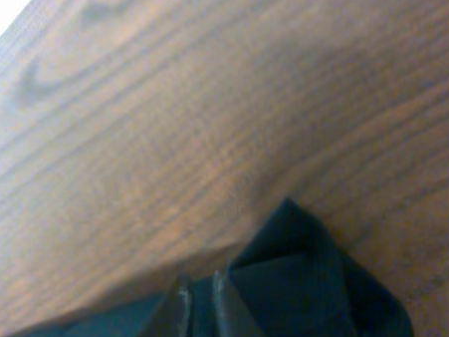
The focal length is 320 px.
> So is the dark fabric at column 296, row 303 left of the fingers, or right of them?
A. right B. left
A
